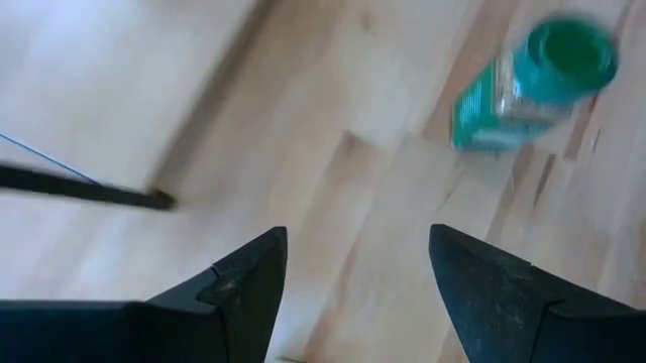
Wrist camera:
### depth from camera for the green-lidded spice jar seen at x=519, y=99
Maybe 17.0 centimetres.

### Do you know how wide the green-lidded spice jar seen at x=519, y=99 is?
My estimate is 5.0 centimetres.

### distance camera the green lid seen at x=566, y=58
The camera is 15.4 centimetres from the green lid seen at x=566, y=58.

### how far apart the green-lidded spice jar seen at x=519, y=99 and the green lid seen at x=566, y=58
Approximately 2.6 centimetres.

